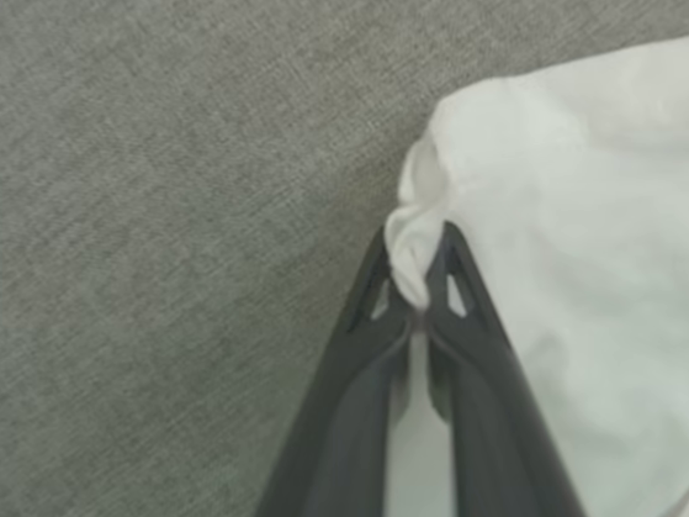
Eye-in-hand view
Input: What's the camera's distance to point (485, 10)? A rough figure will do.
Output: 0.11 m.
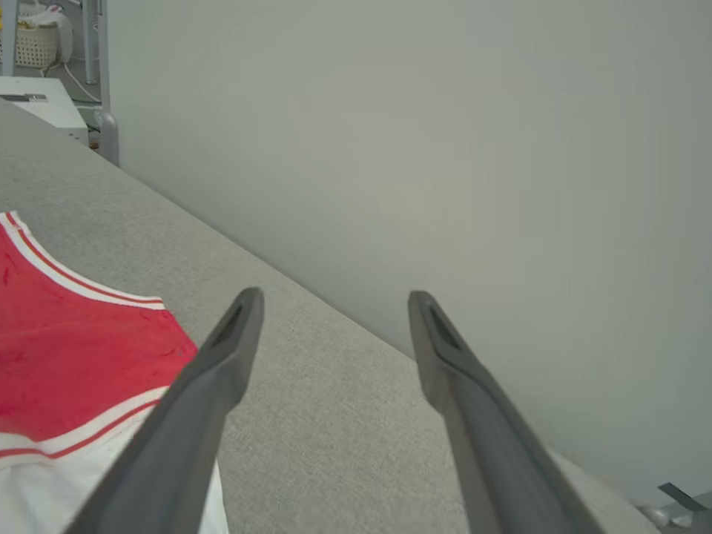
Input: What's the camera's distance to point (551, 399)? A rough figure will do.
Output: 0.52 m.
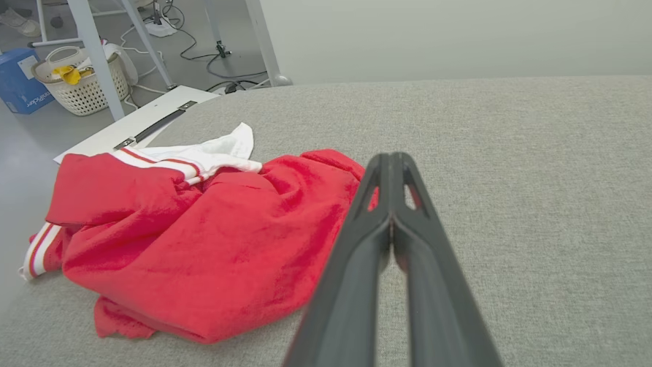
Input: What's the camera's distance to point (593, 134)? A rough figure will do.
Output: 0.28 m.
